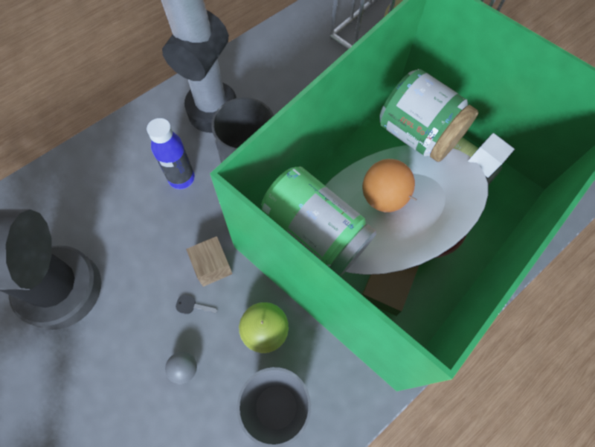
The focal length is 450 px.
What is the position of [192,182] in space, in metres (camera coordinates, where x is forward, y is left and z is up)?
(0.703, 0.165, 0.064)

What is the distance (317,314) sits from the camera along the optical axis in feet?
1.94

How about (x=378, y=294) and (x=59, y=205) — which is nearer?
(x=378, y=294)

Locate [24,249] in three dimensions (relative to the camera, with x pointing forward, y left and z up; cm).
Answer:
(46.7, 28.5, -2.8)

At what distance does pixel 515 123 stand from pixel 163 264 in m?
0.55

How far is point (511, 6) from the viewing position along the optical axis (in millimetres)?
1855

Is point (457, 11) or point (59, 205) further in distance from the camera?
point (59, 205)

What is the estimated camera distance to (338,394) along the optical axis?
585mm

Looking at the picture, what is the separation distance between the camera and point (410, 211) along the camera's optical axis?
56.0 cm

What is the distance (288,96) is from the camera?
2.533 feet

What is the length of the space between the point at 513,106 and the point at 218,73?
428 millimetres

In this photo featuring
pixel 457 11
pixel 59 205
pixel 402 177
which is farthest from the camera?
pixel 59 205

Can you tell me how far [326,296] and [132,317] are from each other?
0.30 meters

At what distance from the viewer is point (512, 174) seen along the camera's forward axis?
714mm

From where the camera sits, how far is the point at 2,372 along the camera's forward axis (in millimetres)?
589

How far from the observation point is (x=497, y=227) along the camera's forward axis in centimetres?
67.8

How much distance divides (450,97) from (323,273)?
0.27m

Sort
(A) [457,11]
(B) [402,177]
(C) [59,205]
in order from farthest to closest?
(C) [59,205] → (A) [457,11] → (B) [402,177]

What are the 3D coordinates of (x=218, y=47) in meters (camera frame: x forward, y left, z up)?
(0.611, 0.108, 0.240)

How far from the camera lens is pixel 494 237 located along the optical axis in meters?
0.67

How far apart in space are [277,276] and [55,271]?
277mm

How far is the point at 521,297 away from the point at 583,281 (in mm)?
211
